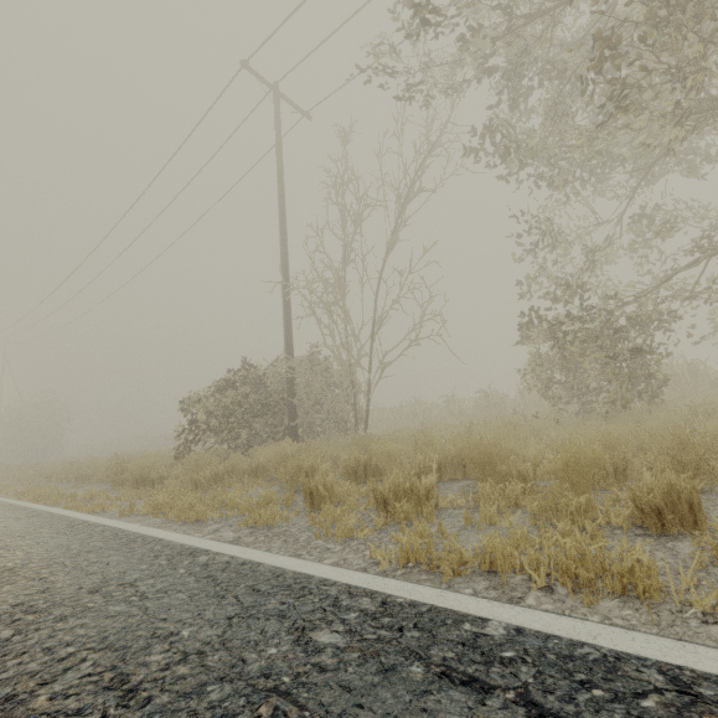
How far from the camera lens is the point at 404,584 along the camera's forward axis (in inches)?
69.6

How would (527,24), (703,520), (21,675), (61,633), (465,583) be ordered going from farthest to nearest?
1. (527,24)
2. (703,520)
3. (465,583)
4. (61,633)
5. (21,675)

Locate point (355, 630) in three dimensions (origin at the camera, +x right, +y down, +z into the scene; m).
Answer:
(-0.01, 0.97, 1.37)

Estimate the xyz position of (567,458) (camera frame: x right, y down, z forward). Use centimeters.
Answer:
(154, 74, 288)

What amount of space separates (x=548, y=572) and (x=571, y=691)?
1030 millimetres

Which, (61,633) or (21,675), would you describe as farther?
(61,633)

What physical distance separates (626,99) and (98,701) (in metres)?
7.24

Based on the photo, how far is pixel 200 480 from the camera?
22.2 ft

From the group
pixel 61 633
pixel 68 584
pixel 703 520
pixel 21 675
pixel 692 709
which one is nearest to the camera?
pixel 692 709

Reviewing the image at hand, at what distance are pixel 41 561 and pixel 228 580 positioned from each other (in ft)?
5.47

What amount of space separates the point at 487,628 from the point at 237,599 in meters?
1.08

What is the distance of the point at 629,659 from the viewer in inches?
42.7

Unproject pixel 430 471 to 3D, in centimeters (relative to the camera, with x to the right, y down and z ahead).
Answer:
(86, 137, 469)

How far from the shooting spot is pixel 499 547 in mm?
2139

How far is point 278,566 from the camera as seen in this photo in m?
2.18

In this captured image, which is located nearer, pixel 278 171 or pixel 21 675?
pixel 21 675

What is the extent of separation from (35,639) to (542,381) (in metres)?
11.5

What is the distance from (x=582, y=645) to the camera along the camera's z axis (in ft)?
3.84

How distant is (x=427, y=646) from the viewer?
4.04ft

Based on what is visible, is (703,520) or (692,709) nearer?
(692,709)

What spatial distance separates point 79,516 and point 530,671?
17.4 feet

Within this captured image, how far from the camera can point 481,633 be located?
1290mm

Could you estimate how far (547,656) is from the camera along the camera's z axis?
1127mm
